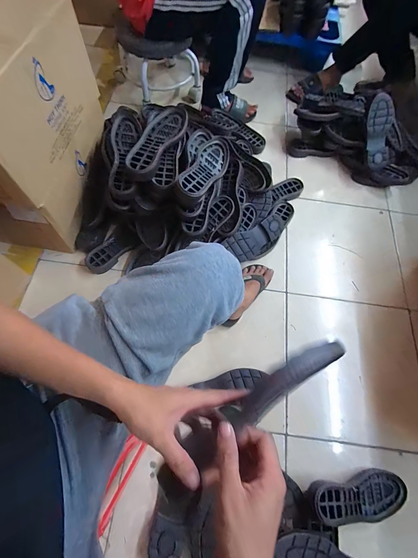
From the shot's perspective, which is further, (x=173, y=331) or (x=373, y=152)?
(x=373, y=152)

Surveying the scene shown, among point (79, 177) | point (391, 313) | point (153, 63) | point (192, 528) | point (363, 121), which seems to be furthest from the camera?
point (153, 63)

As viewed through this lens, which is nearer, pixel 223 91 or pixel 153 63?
pixel 223 91

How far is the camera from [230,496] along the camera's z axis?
0.718ft

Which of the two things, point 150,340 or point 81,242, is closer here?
point 150,340

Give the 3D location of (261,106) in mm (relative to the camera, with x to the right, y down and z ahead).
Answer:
(296, -969, 1471)

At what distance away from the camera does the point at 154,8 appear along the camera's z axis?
34.66 inches

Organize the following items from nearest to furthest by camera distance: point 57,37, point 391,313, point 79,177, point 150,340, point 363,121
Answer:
point 150,340, point 57,37, point 79,177, point 391,313, point 363,121

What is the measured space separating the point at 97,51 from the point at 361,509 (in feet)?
6.615

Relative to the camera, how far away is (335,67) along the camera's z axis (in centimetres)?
127.3

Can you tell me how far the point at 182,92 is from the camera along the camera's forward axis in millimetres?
1189

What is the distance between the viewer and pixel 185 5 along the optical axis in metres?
0.852

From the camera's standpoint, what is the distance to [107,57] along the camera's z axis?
1.309 m

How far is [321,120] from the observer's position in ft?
3.574

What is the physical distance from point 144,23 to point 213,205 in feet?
2.466

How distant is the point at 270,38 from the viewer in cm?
135.0

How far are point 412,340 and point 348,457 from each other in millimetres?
448

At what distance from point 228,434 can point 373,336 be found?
0.813 m

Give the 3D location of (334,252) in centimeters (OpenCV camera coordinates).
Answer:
(46.9, -10.1, 97.9)

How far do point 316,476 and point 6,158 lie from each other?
1.011 metres

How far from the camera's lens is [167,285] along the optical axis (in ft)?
1.147

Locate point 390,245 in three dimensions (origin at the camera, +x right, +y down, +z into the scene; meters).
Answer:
(0.711, -0.131, 1.022)

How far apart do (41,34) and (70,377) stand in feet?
2.615
